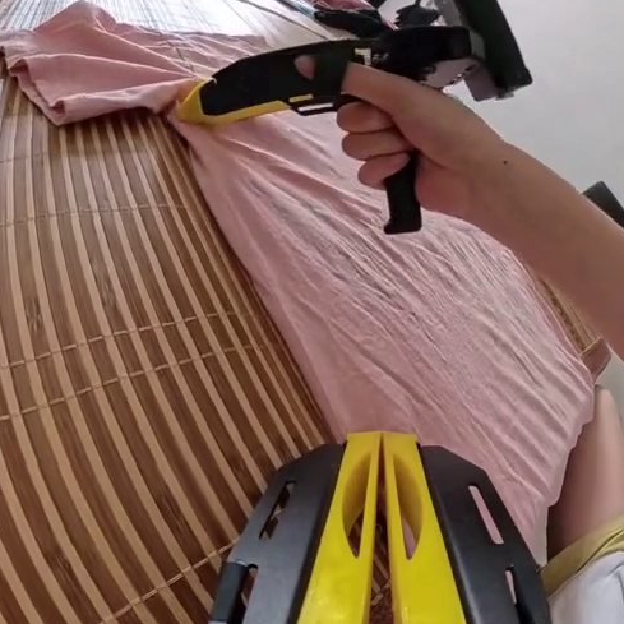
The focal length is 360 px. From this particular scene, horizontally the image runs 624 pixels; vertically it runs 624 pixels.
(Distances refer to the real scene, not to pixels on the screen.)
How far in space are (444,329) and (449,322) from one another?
2.0cm

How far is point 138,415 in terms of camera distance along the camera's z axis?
0.584ft

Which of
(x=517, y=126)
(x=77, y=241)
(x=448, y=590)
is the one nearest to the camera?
(x=448, y=590)

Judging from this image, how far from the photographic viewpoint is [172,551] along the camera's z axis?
14.3cm

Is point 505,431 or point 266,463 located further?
point 505,431

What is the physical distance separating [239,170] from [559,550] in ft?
2.797

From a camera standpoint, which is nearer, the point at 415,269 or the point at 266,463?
the point at 266,463

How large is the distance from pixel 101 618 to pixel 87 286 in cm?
17.8

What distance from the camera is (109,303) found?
0.682 ft

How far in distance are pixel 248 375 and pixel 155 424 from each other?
6.8cm

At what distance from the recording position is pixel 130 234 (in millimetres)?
246

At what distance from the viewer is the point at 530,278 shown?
2.452 feet

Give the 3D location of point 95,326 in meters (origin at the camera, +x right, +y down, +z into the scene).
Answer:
(-0.124, 0.000, 0.195)

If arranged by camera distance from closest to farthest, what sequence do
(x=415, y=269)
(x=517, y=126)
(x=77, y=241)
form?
(x=77, y=241) → (x=415, y=269) → (x=517, y=126)

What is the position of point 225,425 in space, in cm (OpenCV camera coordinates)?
(-5.2, 6.2, 20.1)

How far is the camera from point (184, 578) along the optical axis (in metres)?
0.137

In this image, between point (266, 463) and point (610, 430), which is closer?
point (266, 463)

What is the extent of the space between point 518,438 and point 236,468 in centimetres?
32.3

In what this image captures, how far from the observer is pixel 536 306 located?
0.672 m

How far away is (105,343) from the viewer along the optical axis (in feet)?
0.628

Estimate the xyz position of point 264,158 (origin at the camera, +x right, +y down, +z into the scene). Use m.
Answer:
(-0.050, -0.154, 0.362)

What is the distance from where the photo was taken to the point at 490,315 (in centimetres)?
47.8

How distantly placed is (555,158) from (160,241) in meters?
3.705
